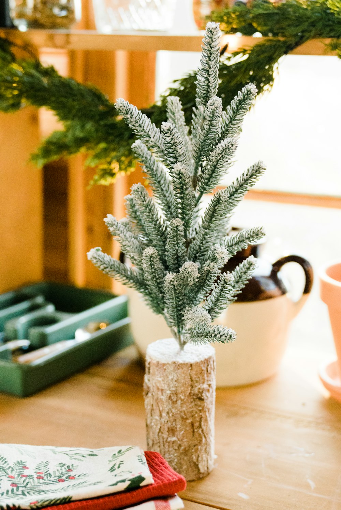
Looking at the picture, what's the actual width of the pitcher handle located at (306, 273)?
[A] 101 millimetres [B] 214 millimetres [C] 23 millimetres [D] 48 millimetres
D

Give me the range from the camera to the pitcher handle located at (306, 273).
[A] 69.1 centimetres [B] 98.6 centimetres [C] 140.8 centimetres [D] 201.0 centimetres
B

